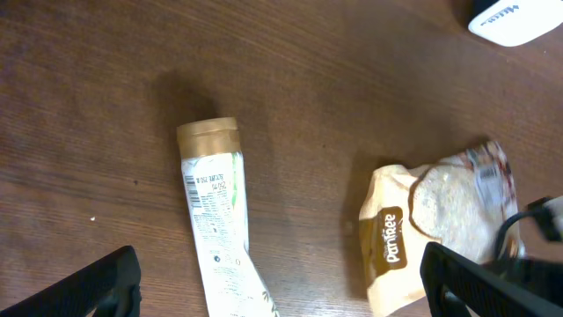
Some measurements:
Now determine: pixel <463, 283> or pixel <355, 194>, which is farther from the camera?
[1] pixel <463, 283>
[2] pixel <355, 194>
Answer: [2] pixel <355, 194>
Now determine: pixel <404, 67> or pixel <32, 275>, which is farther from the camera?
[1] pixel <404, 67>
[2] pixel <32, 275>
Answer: [1] pixel <404, 67>
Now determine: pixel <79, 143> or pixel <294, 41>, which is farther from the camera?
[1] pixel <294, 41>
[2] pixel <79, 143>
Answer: [1] pixel <294, 41>
